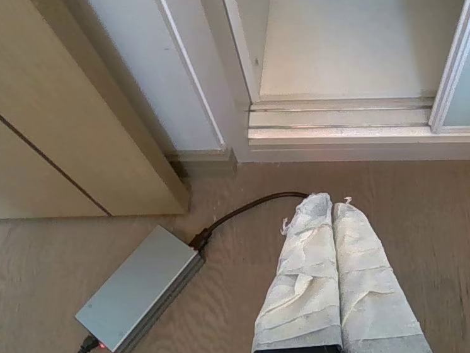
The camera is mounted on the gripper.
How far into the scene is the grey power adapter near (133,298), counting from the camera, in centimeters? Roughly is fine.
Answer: 68 cm
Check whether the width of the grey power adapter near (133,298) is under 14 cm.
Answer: Yes
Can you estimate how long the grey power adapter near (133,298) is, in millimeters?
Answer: 206 mm
